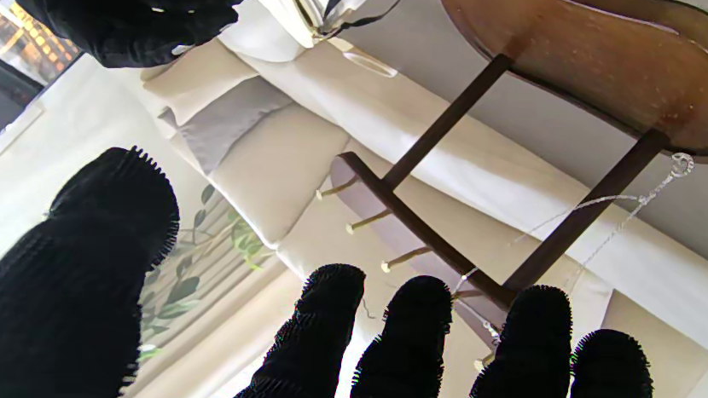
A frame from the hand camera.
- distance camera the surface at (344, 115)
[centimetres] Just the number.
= 64.5
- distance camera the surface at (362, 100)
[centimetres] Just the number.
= 64.1
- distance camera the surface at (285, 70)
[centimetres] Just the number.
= 70.7
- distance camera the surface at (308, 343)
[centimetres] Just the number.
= 11.7
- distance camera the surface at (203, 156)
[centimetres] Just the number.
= 63.7
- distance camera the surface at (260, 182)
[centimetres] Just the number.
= 59.6
